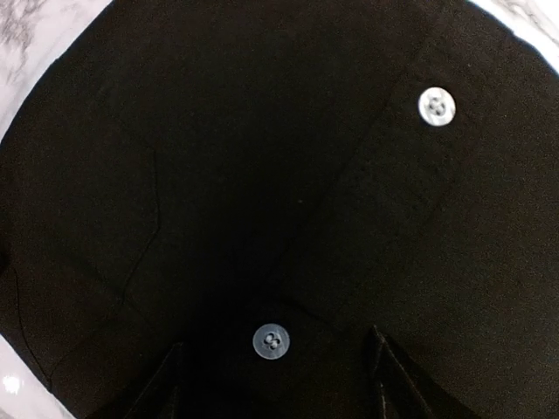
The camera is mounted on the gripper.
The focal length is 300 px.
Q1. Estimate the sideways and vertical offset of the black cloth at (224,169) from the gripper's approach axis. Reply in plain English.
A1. Move the gripper 1.8 cm left and 5.4 cm up.

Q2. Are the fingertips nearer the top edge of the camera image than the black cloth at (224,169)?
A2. No.

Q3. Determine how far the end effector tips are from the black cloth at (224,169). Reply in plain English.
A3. Around 6.8 cm to the black cloth at (224,169).

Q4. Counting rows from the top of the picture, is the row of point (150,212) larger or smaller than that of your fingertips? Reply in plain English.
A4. The row number is smaller for point (150,212).

